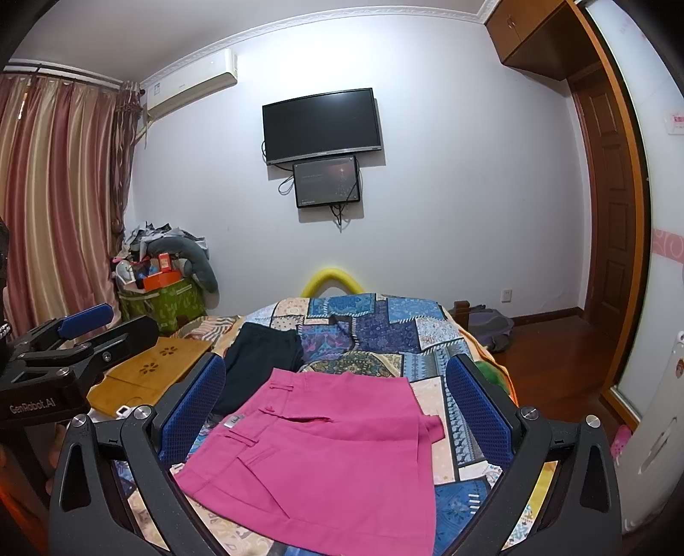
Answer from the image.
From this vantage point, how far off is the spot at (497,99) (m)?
1.27
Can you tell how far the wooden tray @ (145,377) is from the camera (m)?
0.70
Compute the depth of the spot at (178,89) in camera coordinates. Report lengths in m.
1.36
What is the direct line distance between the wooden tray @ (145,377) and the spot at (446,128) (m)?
2.06
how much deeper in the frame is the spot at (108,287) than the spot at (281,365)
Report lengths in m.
0.83
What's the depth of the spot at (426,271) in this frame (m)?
1.68
